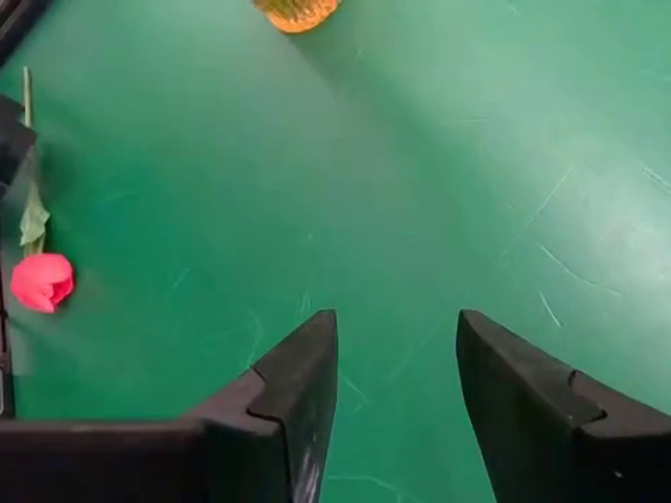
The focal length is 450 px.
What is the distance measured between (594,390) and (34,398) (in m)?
0.387

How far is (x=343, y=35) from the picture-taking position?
0.270 meters

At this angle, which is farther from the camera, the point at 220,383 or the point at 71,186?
the point at 71,186

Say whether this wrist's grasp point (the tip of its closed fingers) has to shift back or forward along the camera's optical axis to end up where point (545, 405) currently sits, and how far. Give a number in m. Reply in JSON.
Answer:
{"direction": "back", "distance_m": 0.046}

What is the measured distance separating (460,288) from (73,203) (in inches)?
13.45

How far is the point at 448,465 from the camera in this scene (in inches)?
6.80

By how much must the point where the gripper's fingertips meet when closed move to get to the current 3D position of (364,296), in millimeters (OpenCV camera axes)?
(-2, 2, 105)

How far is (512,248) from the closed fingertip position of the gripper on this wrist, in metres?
0.096

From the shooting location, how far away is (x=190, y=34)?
0.363 meters

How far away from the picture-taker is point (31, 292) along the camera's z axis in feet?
1.122

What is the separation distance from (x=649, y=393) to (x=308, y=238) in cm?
16.3

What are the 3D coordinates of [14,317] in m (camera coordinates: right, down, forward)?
(-0.268, 0.055, 0.386)

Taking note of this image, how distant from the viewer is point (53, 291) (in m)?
0.342

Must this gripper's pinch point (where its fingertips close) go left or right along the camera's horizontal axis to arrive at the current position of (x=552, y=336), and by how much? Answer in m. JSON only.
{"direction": "right", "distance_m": 0.066}

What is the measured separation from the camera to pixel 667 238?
0.154 m

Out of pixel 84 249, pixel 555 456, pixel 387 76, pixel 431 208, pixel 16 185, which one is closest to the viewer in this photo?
pixel 555 456

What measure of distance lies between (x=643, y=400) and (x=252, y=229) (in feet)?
0.667

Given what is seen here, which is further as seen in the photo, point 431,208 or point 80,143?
point 80,143

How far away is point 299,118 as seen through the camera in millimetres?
270

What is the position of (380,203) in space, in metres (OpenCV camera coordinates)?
(0.023, -0.024, 0.223)

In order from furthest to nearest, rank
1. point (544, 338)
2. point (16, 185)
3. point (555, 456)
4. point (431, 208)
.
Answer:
point (16, 185) > point (431, 208) > point (544, 338) > point (555, 456)

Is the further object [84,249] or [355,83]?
[84,249]

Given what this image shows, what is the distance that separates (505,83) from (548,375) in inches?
6.74

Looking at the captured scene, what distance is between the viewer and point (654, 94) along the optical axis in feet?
0.553

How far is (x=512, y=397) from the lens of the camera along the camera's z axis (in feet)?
0.240

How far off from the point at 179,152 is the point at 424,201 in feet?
0.643

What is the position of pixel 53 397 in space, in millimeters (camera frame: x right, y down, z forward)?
(-199, 103, 326)
